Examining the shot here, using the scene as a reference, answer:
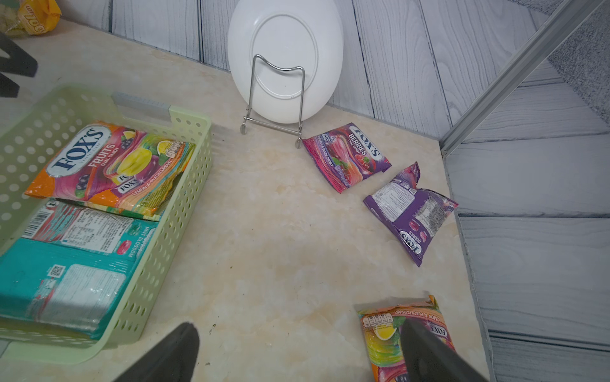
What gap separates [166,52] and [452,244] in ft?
2.436

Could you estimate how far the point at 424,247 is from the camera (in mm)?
364

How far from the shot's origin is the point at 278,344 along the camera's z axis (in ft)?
0.878

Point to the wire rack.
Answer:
(272,126)

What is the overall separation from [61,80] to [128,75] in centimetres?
10.7

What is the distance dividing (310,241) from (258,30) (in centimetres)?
32.7

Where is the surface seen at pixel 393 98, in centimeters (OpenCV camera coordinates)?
(22.8, -24.3, 52.9)

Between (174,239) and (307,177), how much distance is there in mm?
237

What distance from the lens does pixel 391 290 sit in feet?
1.094

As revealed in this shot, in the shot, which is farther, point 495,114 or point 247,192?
point 495,114

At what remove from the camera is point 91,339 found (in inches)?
8.21

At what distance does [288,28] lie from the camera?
0.334 metres

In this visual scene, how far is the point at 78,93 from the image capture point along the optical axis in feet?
0.986

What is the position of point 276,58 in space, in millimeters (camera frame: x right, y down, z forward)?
(-40, -224, 354)

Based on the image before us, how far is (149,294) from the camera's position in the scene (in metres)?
0.241

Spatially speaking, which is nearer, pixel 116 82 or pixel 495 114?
pixel 116 82

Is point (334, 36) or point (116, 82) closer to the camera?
point (334, 36)

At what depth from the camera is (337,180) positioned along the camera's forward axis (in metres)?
0.394
